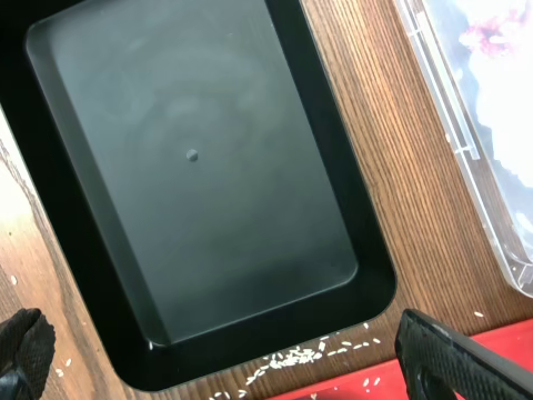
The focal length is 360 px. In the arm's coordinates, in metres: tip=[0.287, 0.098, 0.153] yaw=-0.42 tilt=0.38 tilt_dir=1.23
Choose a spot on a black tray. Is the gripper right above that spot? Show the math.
Black tray: at (166, 96)
Where the gripper would land: (229, 229)
Gap right in the picture ≈ -0.045 m
Gap up in the picture ≈ 0.094 m
Picture right, in the arm's axes = (cos(yaw), sin(yaw)) = (cos(-0.42), sin(-0.42)) = (0.913, -0.408)
Picture up, in the arm's axes = (-sin(yaw), cos(yaw)) = (0.408, 0.913)
Move = gap right × picture right + gap up × picture up = -0.045 × (0.913, -0.408) + 0.094 × (0.408, 0.913) = (-0.003, 0.104) m
Goal = tip + move = (0.287, 0.098) + (-0.003, 0.104) = (0.284, 0.202) m
Distance to move = √((-0.003)² + 0.104²) = 0.104 m
Lined up (within 0.02 m)? 0.104 ≥ 0.02, so no
